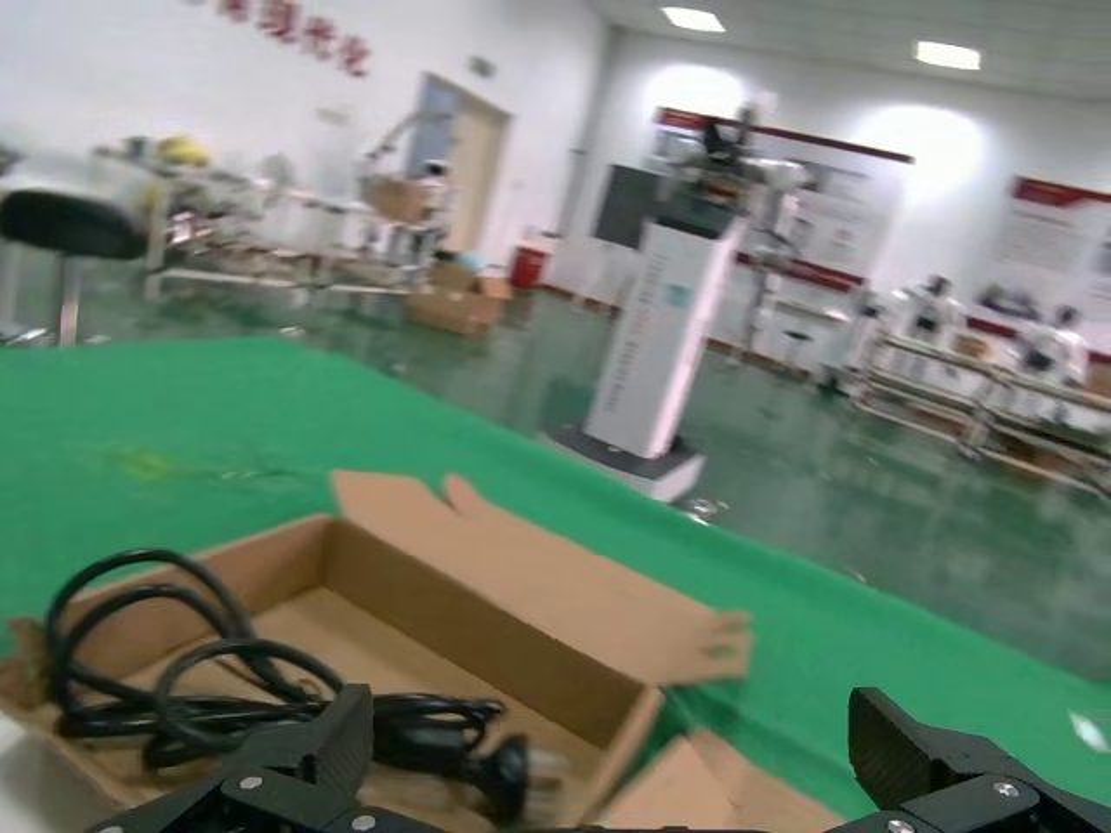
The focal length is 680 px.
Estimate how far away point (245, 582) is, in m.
0.399
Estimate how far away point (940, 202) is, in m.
5.991
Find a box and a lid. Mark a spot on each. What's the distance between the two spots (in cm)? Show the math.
Box: at (460, 302), depth ≈ 514.9 cm
Lid: at (627, 620), depth ≈ 49.4 cm
Difference in the image plane ≈ 130.3 cm
Depth difference = 514.9 - 49.4 = 465.5 cm
Distance = sqrt(difference in the image plane^2 + depth difference^2) = sqrt(130.3^2 + 465.5^2) = 483.4 cm
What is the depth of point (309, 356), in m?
0.949
